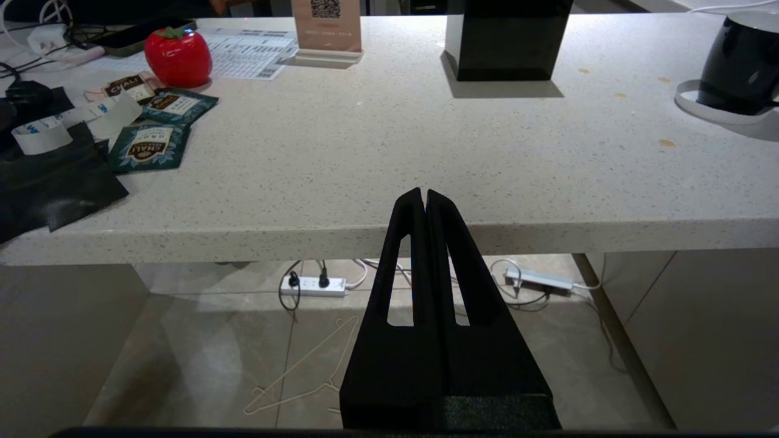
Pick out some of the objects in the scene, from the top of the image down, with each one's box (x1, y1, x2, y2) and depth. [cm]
1. black box: [445, 0, 573, 81]; 50.3 cm
2. black mug: [698, 11, 779, 115]; 42.9 cm
3. white power adapter: [27, 23, 68, 54]; 61.9 cm
4. red apple figurine: [144, 27, 212, 88]; 49.7 cm
5. white paper sheet: [87, 28, 298, 80]; 62.6 cm
6. white tape strip: [675, 80, 770, 125]; 49.2 cm
7. green tea bag packet: [142, 88, 218, 125]; 47.1 cm
8. white tape strip: [12, 91, 142, 155]; 44.3 cm
9. black plastic bag: [0, 123, 128, 243]; 35.6 cm
10. green tea bag packet: [108, 124, 189, 172]; 40.9 cm
11. white power strip: [504, 266, 573, 291]; 135.4 cm
12. white power strip: [281, 276, 347, 298]; 132.2 cm

